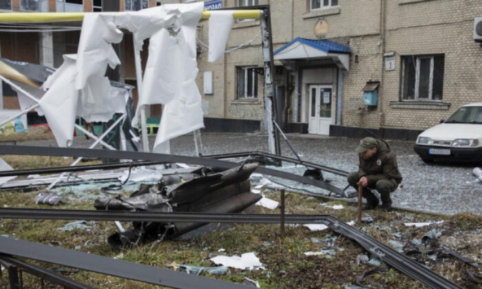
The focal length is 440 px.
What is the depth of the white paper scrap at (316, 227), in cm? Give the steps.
Edge pixels: (303, 226), (327, 226)
Physical size ≈ 27.4 cm
Apparent size = 327 - 303 = 24 px
Distance = focal length × physical size / apparent size = 440 × 27.4 / 24 = 502.3 cm
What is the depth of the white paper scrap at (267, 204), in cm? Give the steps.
Edge pixels: (259, 200), (278, 206)
Physical size ≈ 28.8 cm
Apparent size = √((278 - 259)² + (206 - 200)²) = 20 px
Distance = focal length × physical size / apparent size = 440 × 28.8 / 20 = 633.6 cm
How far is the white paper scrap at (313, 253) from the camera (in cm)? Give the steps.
Edge pixels: (303, 253), (324, 253)
Physical size ≈ 20.4 cm
Apparent size = 324 - 303 = 21 px
Distance = focal length × physical size / apparent size = 440 × 20.4 / 21 = 427.4 cm
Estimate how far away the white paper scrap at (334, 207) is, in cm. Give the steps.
Edge pixels: (325, 207), (344, 207)
Physical size ≈ 26.9 cm
Apparent size = 344 - 325 = 19 px
Distance = focal length × physical size / apparent size = 440 × 26.9 / 19 = 622.9 cm
